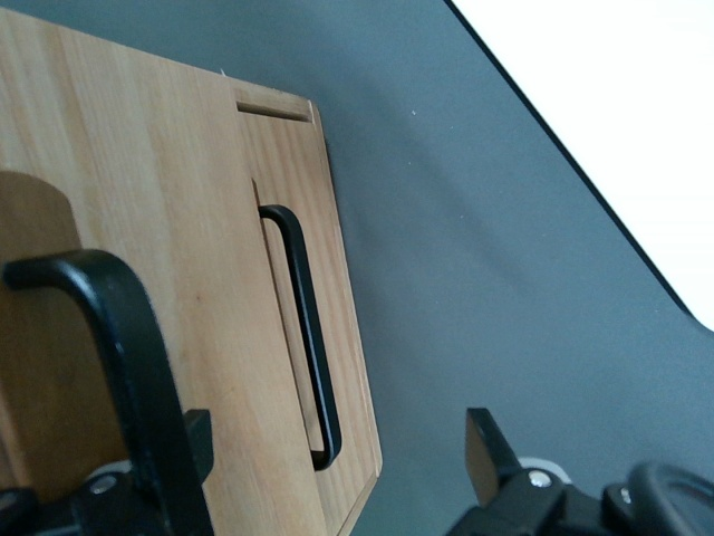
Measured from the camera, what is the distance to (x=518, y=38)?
0.291 meters

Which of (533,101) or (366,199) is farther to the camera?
(366,199)

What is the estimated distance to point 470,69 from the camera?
1.018 ft

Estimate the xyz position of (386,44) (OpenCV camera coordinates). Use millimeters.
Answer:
(19, -172, 328)

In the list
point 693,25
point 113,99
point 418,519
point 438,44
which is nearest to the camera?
point 113,99

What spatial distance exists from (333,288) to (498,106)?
0.607 feet

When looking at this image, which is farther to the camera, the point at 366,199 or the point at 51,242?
the point at 366,199

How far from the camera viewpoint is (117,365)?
0.301ft

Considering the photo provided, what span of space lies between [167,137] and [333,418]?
0.589 ft

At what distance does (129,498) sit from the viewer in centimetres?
9.3

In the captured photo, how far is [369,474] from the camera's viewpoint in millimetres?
380

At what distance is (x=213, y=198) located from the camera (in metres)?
0.204

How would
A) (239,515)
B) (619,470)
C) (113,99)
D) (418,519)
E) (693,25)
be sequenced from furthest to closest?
(418,519) → (619,470) → (693,25) → (239,515) → (113,99)

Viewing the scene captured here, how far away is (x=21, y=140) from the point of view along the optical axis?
0.412ft

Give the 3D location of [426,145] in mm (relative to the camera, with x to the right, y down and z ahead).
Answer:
(50, -96, 335)

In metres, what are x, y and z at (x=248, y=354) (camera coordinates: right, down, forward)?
(-0.057, 0.043, 0.213)

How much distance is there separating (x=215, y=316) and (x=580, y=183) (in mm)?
258

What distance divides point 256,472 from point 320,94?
28.7 centimetres

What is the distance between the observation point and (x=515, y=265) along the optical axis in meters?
0.330

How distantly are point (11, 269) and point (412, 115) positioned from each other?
0.937 feet

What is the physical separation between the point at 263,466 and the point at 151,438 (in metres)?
0.133

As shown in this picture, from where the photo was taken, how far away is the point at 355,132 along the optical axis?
1.161 ft

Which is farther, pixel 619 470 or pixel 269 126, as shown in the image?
pixel 619 470
